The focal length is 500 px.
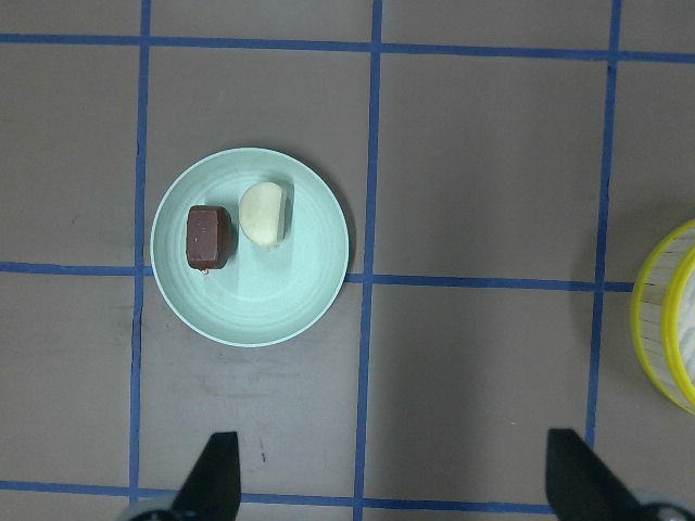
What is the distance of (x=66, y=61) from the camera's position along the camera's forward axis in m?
0.53

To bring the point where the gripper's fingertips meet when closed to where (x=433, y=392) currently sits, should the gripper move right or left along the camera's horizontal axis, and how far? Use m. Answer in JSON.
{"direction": "right", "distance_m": 0.075}

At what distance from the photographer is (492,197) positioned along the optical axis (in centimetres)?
52.6

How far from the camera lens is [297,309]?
20.57 inches

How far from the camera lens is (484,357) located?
1.742 feet

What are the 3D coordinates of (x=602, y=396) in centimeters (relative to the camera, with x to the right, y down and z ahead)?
(26.4, 14.5, 52.9)

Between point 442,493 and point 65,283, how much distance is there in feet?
1.51

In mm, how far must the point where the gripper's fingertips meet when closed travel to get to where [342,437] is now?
398

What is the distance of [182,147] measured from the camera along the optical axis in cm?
52.9

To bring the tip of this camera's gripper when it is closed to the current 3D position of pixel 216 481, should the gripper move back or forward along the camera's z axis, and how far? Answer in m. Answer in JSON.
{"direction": "back", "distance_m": 0.037}

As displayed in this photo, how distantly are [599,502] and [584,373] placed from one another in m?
0.46

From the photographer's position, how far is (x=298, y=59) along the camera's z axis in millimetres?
525

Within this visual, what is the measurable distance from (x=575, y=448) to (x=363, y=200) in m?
0.41

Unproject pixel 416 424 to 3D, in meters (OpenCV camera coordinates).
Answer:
(0.068, 0.176, 0.534)

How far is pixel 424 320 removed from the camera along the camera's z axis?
1.740 feet

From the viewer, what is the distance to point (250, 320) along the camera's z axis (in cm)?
52.5

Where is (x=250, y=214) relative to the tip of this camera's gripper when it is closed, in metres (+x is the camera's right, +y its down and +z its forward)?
(-0.111, -0.102, 0.326)

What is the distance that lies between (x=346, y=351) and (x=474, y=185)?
22.0 cm

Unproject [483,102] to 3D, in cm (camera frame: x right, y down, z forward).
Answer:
(13.7, -16.4, 52.4)

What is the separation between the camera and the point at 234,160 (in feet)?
1.68

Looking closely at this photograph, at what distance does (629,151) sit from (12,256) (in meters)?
0.66

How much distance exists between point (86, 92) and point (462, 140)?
399 millimetres
